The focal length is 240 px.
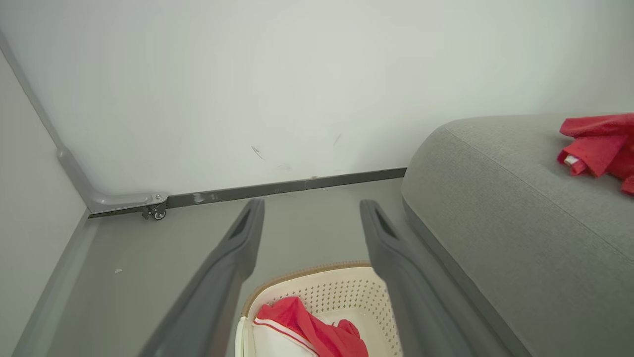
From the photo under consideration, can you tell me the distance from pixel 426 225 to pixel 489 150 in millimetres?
236

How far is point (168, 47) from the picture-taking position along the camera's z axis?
1.799 ft

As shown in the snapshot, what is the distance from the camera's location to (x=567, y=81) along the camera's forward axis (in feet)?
2.928

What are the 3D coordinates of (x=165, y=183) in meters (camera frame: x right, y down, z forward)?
(-0.474, -0.019, 0.750)

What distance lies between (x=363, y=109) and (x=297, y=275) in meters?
0.565

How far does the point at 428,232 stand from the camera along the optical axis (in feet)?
2.083

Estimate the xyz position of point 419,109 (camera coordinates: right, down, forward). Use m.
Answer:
(0.357, -0.277, 0.825)

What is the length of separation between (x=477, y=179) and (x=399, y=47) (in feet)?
1.449

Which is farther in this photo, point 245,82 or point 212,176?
point 212,176

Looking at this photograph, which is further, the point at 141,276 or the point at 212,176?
the point at 212,176

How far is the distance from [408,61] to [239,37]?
0.481m

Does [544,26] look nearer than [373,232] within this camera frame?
No

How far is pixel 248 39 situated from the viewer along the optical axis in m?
0.579

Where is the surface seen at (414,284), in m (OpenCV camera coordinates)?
(0.026, 0.025, 0.063)

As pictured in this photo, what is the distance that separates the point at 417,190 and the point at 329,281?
1.147ft

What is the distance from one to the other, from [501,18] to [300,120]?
676mm

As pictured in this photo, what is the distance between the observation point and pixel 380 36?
25.38 inches

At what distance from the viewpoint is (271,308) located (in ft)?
1.452

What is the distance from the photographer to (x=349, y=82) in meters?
0.708

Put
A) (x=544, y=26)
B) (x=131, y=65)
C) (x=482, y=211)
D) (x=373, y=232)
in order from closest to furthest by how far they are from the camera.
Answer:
(x=373, y=232) < (x=482, y=211) < (x=131, y=65) < (x=544, y=26)

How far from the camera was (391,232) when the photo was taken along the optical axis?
8.2cm

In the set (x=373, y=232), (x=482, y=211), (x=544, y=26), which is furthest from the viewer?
(x=544, y=26)

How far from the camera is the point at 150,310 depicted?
1.744ft
